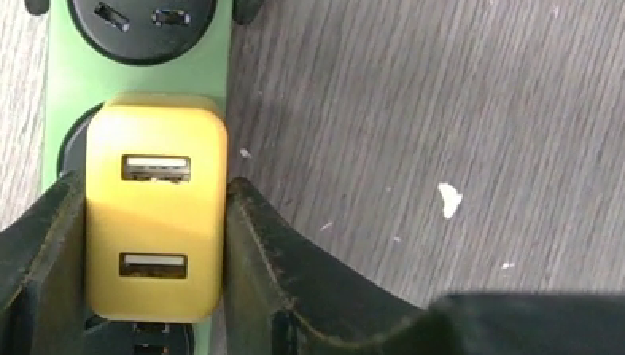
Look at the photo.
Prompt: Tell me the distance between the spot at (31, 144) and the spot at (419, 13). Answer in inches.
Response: 4.8 inches

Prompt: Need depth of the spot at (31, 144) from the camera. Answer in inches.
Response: 7.7 inches

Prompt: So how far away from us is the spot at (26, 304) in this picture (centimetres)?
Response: 7.7 centimetres

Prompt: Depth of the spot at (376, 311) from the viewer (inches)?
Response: 3.2 inches

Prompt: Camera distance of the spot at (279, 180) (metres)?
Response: 0.211 metres

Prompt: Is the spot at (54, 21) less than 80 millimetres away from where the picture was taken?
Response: no

